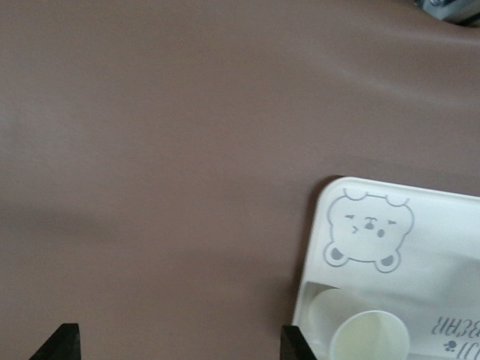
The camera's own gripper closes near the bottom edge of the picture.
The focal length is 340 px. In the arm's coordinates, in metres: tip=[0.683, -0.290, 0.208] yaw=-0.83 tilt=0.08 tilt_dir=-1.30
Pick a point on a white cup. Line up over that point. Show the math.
White cup: at (369, 355)
Going straight down, the gripper lands at: (178, 247)
Error right in the image: about 0.191 m
Error up in the image: about -0.107 m
Image right, in the arm's axes = (cos(yaw), sin(yaw)) = (cos(-0.83), sin(-0.83)) = (0.675, -0.738)
Image up, in the arm's axes = (-sin(yaw), cos(yaw)) = (0.738, 0.675)
Move = error right * image right + error up * image up = 0.191 * (0.675, -0.738) + (-0.107) * (0.738, 0.675) = (0.050, -0.213) m
Goal = tip + move = (0.683, -0.290) + (0.050, -0.213) = (0.733, -0.503) m
Distance to move = sqrt(0.050^2 + (-0.213)^2) = 0.219 m
Lined up before moving (within 0.02 m)? 0.219 >= 0.02, so no
